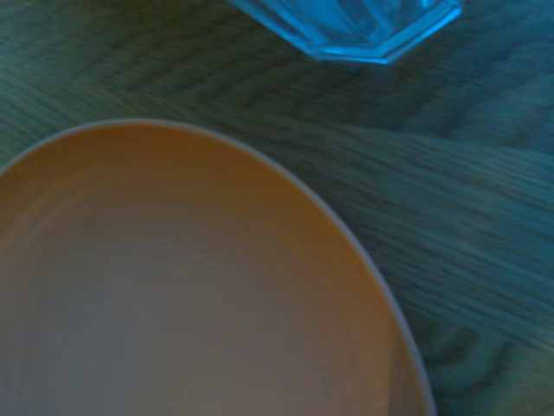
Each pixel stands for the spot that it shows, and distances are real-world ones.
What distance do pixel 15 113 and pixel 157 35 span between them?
6.8 centimetres

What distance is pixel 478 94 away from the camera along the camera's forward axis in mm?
133

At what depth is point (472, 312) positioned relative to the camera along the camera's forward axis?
0.435ft

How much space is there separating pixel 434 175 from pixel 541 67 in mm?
36

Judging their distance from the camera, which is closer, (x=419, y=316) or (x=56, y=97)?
(x=419, y=316)

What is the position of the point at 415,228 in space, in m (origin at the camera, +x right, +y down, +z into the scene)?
(0.035, 0.005, 0.139)

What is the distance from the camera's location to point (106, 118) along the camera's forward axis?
0.181 metres

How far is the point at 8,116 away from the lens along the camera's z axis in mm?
199

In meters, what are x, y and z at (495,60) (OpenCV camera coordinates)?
(0.053, -0.038, 0.132)

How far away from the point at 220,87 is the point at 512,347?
4.35 inches

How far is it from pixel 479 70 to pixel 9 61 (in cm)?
16.9

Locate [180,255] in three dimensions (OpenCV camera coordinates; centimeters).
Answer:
(-3.2, 1.4, 15.9)

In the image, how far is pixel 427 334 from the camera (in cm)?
13.6

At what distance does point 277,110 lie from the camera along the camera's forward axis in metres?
0.155

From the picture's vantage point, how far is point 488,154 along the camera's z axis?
0.132m

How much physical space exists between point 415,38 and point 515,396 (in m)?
0.093

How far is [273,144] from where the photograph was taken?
15.5cm

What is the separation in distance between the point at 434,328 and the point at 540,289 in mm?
27

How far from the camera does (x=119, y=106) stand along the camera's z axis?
0.587 feet

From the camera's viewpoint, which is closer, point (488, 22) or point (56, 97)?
point (488, 22)
